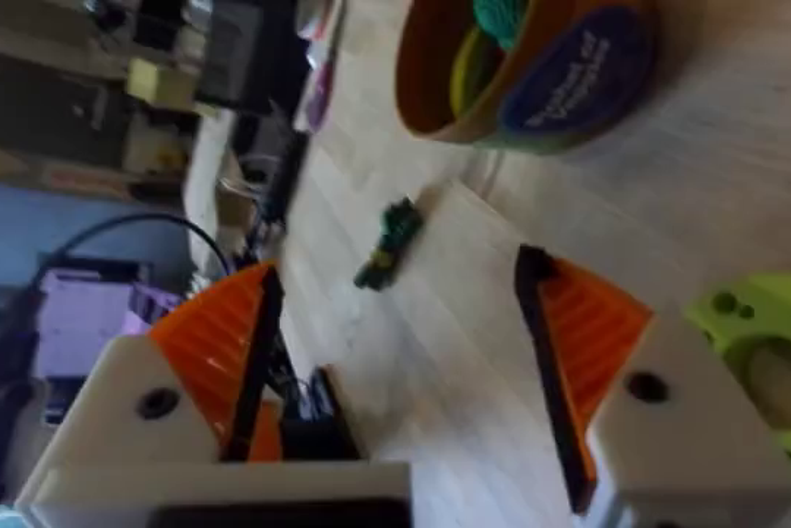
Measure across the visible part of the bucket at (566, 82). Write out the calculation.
True size ≈ 15.5 cm
Edge pixels: (396, 76), (648, 76)
Size in pixels = 648 − 396 = 252 px
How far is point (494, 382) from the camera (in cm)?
37.0
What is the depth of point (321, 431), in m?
0.55
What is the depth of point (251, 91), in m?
1.15
